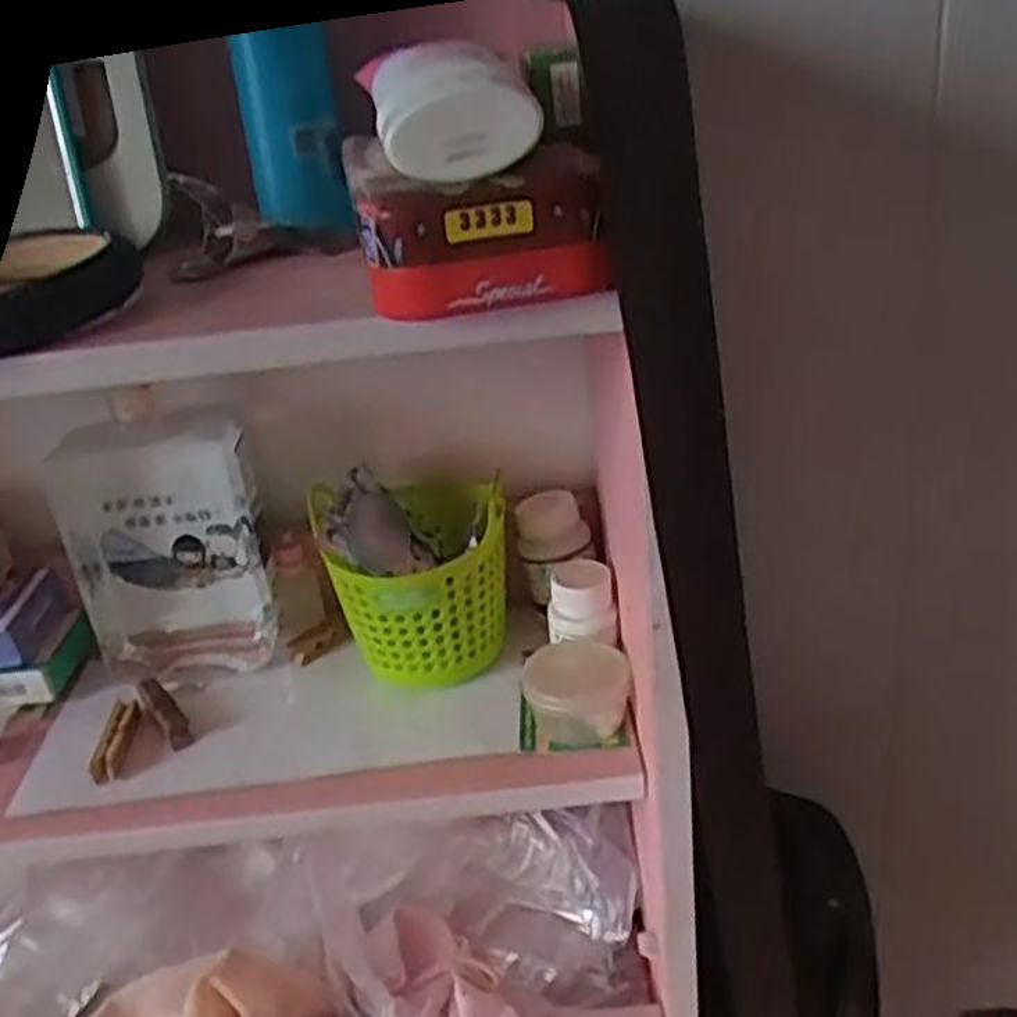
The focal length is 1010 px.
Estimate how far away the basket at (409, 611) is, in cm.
59.0
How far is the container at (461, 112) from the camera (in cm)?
33.6
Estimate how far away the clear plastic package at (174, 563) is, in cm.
59.6
